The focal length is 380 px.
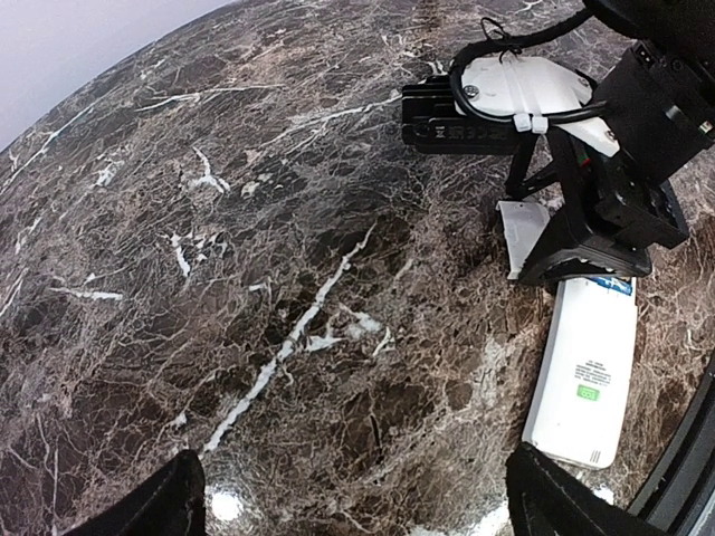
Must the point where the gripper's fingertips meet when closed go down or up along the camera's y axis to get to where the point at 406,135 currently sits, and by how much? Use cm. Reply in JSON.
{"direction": "up", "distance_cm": 11.1}

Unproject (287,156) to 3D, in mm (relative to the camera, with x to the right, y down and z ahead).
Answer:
(-47, -88, 288)

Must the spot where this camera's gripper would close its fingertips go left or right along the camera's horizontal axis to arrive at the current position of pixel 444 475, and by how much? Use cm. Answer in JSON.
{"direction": "right", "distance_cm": 4.8}

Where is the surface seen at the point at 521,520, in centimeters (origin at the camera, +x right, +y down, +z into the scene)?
(4.6, 6.6, 7.9)

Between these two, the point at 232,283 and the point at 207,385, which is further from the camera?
the point at 232,283

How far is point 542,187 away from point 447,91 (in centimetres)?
12.6

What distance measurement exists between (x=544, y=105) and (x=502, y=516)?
20.0 cm

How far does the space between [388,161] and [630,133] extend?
0.18 meters

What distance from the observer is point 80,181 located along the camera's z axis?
30.6 cm

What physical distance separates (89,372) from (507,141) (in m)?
0.28

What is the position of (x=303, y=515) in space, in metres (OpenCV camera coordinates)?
(-0.023, 0.128, 0.171)

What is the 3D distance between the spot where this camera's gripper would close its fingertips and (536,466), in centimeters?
4.6

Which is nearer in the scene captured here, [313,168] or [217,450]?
[217,450]

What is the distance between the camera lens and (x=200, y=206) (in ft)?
0.89

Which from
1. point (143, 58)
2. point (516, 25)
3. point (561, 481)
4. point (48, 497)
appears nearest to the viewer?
point (561, 481)

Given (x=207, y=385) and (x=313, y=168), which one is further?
(x=313, y=168)

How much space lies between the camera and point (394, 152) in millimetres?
282

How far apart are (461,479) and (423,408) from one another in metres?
0.04

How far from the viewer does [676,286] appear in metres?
0.21

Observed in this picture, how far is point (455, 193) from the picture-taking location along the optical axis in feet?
0.85

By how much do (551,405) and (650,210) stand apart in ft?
0.35

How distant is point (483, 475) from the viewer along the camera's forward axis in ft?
0.57

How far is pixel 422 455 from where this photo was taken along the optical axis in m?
0.18

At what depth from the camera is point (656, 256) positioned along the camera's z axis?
222 mm

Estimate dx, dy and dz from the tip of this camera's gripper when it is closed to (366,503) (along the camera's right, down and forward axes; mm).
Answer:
(7, 66, 80)

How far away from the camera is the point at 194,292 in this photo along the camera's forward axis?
0.24 meters

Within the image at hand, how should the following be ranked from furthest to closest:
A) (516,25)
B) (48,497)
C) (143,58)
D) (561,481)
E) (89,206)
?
(143,58) > (516,25) > (89,206) > (48,497) > (561,481)
